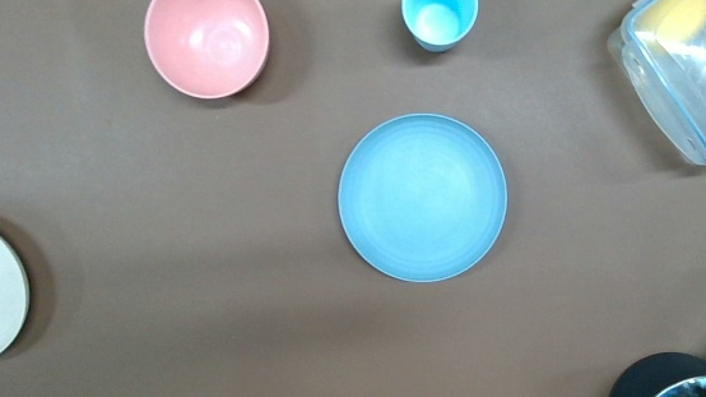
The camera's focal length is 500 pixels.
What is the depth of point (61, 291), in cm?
62.7
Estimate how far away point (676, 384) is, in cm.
55.8
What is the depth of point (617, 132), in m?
0.591
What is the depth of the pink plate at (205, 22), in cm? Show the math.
Actual size ≈ 13.1 cm
Edge pixels: (144, 33), (268, 33)
Size in pixels = 268 − 144 = 124 px
Distance = focal length × actual size / size in pixels = 500 × 13.1 / 124 = 52.8 cm
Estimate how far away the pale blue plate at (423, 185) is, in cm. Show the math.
Actual size ≈ 20.2 cm
Edge pixels: (423, 114), (423, 281)
Size in pixels = 281 − 114 = 167 px
Distance = focal length × actual size / size in pixels = 500 × 20.2 / 167 = 60.5 cm
